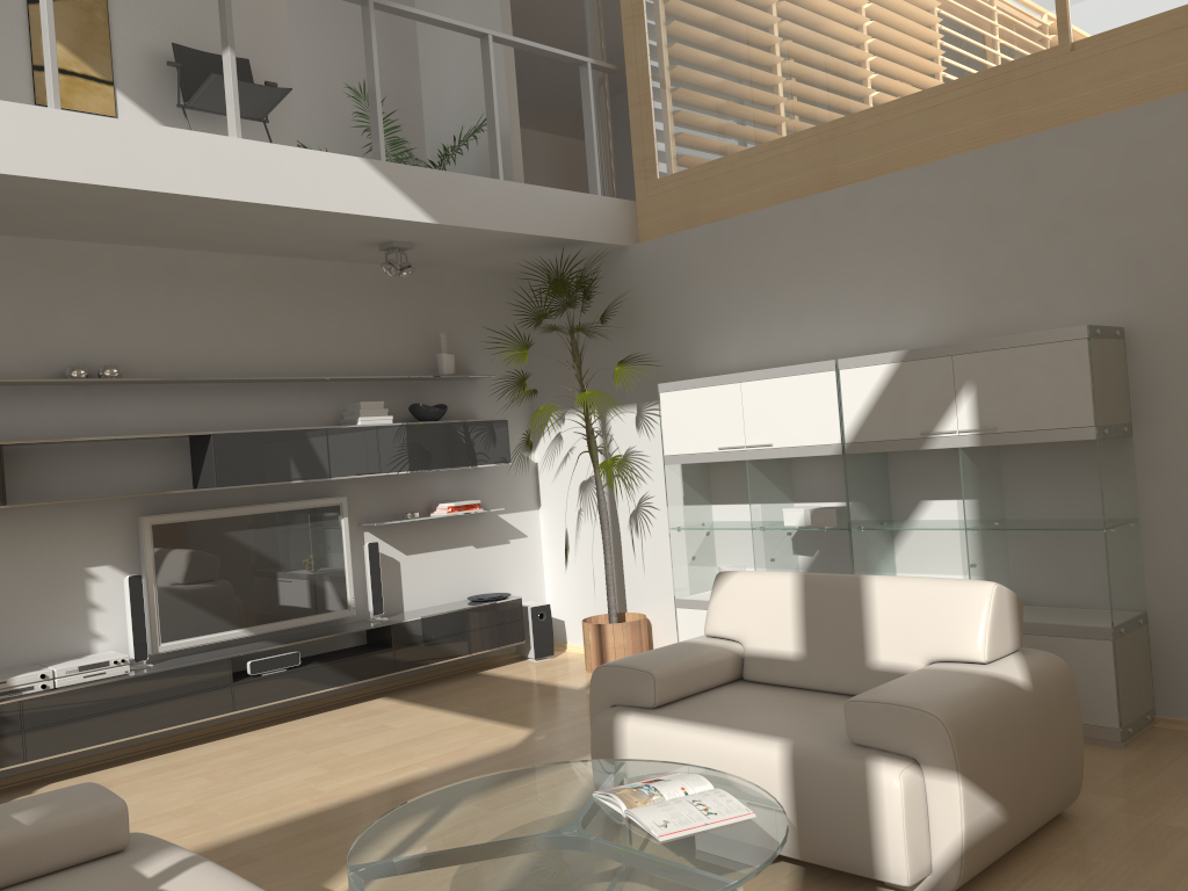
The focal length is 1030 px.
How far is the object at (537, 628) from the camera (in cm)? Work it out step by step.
Edge pixels: (537, 605), (539, 660)
Actual size ≈ 37.7 cm
Size in pixels = √((539 - 537)² + (660 - 605)²) = 55 px
Distance from the camera = focal length · actual size / size in pixels = 1030 · 37.7 / 55 = 706.0 cm
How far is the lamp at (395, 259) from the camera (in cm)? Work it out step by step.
Edge pixels: (397, 241), (397, 276)
Actual size ≈ 20.5 cm
Size in pixels = 276 - 241 = 35 px
Distance from the camera = focal length · actual size / size in pixels = 1030 · 20.5 / 35 = 603.3 cm
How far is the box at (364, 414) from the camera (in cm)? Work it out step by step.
Edge pixels: (343, 415), (392, 415)
Actual size ≈ 30.2 cm
Size in pixels = 392 - 343 = 49 px
Distance from the camera = focal length · actual size / size in pixels = 1030 · 30.2 / 49 = 634.8 cm
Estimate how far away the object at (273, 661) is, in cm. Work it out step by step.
Edge pixels: (246, 669), (301, 659)
Actual size ≈ 30.9 cm
Size in pixels = √((301 - 246)² + (669 - 659)²) = 56 px
Distance from the camera = focal length · actual size / size in pixels = 1030 · 30.9 / 56 = 568.3 cm
